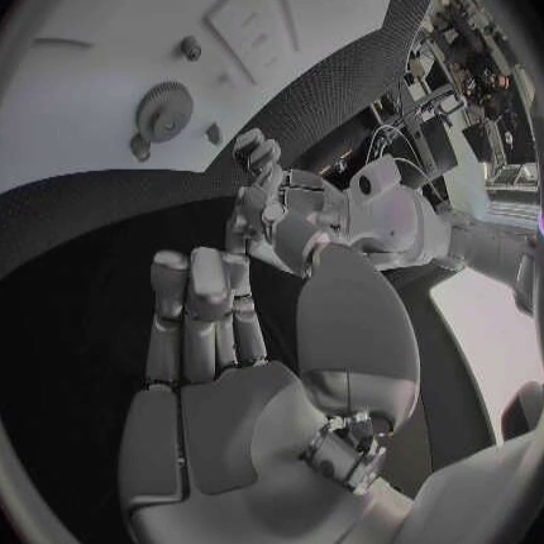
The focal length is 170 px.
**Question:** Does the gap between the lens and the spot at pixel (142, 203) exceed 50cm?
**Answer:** no

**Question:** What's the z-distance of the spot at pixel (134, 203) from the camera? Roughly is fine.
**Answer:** Estimated at 22cm.

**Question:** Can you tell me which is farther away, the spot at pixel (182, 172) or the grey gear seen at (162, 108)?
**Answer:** The spot at pixel (182, 172).

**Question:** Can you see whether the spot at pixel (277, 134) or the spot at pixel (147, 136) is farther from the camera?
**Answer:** Probably the spot at pixel (277, 134).

